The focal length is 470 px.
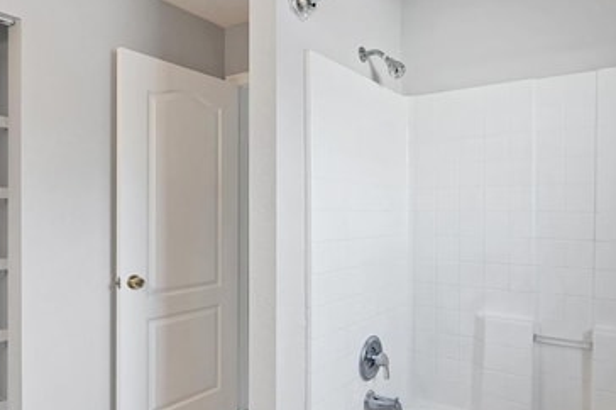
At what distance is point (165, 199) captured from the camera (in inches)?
99.3

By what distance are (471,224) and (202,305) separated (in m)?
1.54

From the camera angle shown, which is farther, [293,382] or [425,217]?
[425,217]

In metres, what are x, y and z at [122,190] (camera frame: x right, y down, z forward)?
(-0.84, -0.06, 2.38)

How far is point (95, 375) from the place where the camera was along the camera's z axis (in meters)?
2.39

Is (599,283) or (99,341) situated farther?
(99,341)

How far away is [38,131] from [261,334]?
1375 mm

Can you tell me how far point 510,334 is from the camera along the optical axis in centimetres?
178

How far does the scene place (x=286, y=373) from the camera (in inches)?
60.5

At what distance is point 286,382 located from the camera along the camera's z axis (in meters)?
1.54

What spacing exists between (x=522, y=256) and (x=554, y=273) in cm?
14

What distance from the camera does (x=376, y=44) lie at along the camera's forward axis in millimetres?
2085

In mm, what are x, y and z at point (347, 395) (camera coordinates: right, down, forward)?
(157, 712, 1737)

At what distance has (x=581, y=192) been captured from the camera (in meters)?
1.66

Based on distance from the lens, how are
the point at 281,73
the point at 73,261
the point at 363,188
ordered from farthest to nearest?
the point at 73,261, the point at 363,188, the point at 281,73

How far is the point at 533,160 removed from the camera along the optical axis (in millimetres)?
1771

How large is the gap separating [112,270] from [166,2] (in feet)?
4.75

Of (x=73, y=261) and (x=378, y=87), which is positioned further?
(x=73, y=261)

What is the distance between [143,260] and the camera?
2.45m

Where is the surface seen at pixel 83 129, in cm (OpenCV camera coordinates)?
(-100, -34, 235)

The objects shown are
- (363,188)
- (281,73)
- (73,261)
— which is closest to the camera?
(281,73)

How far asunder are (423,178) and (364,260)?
51 cm

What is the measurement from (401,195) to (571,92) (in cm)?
80
